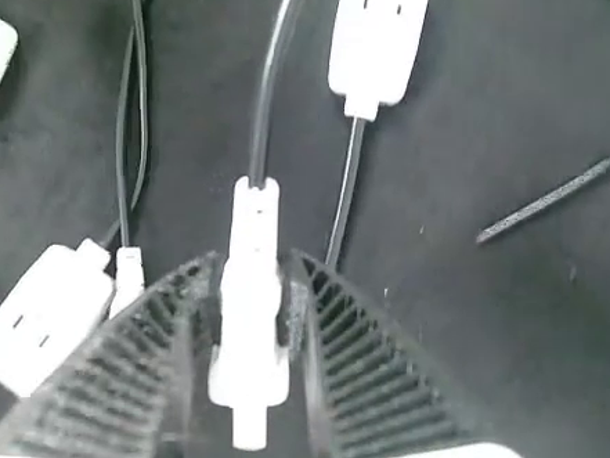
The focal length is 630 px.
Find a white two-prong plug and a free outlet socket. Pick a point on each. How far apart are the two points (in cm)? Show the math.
White two-prong plug: pixel (251, 330), depth ≈ 12.3 cm
Free outlet socket: pixel (379, 11), depth ≈ 21.8 cm
Gap across the image ≈ 9.7 cm
Depth gap = 21.8 - 12.3 = 9.5 cm
Total distance = √(gap across the image² + depth gap²) = √(9.7² + 9.5²) = 13.6 cm
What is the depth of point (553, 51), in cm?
23.2
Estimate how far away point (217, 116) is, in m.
0.241
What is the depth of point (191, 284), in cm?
12.3
